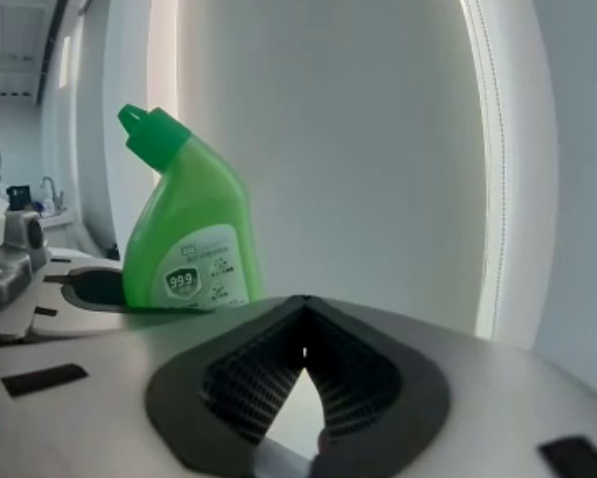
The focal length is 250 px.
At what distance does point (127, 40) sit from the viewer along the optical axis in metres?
0.467

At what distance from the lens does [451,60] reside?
0.255 meters

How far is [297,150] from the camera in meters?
0.442

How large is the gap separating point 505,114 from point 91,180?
5.898ft

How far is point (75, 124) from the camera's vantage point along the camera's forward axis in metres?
1.333

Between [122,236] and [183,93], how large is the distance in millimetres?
464

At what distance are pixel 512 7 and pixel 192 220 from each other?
0.344 meters

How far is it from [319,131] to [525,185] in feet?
1.054

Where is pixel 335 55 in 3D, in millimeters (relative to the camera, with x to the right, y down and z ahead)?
(63, -306, 341)

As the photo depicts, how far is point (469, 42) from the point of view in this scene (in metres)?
0.230

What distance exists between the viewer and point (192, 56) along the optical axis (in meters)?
0.528

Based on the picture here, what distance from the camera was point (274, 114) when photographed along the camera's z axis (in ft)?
1.463

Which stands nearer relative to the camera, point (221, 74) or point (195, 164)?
point (195, 164)

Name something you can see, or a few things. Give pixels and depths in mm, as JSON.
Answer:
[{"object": "bottle", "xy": [188, 231], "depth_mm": 128}]

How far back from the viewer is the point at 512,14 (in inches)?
5.29

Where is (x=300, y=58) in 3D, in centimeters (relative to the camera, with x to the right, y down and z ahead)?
(0.3, -32.6, 37.5)

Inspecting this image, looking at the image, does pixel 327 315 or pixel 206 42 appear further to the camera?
pixel 206 42

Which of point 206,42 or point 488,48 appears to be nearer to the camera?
point 488,48
